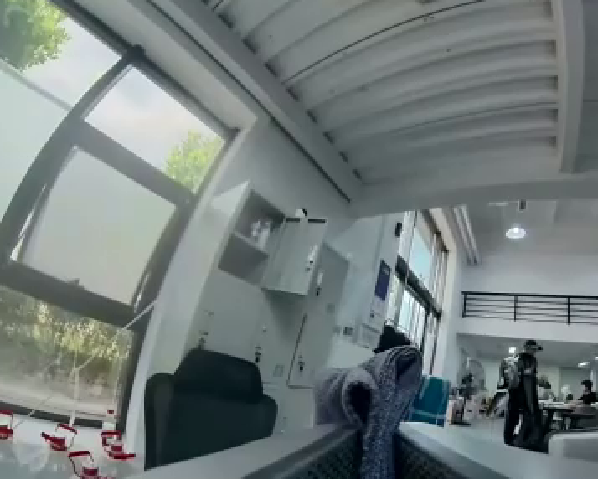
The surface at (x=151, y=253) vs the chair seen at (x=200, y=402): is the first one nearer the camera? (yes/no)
no
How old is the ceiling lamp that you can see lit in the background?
Can't tell from the photo.
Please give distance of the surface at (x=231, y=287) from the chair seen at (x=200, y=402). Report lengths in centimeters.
51.7 centimeters
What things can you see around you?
I can see windows, a chair, wall cabinets, a grey cloth, red-handled containers, a railing, a lamp and some people.
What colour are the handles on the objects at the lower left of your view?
The handles are red.
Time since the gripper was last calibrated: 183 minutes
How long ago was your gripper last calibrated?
183 minutes ago.
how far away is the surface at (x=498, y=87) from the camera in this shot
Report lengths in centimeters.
132.4 centimeters
